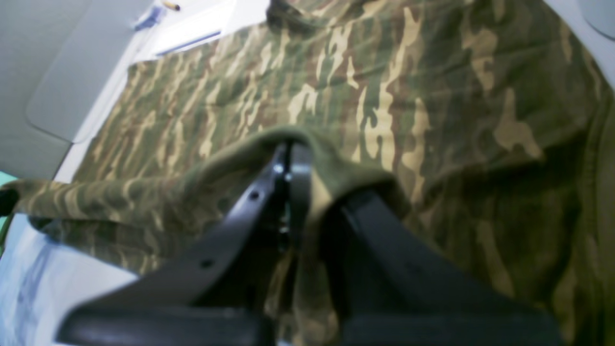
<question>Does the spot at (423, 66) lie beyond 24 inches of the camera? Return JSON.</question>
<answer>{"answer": false}</answer>
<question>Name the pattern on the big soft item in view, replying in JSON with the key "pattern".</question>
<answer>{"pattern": "camouflage"}</answer>
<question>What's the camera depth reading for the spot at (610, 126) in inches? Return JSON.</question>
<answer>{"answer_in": 6.4}</answer>
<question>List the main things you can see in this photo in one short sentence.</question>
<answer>I can see a large piece of camouflage cloth, a dark blurry gripper in front of it, and pale surfaces around it.</answer>
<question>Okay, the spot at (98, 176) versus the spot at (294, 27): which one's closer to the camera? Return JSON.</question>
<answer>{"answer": "spot at (294, 27)"}</answer>
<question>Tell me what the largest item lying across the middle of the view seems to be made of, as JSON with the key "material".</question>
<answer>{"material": "fabric"}</answer>
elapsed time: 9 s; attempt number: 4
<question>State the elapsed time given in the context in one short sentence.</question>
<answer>The elapsed time is 9 s.</answer>
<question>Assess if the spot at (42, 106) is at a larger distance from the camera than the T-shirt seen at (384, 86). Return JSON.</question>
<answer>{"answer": true}</answer>
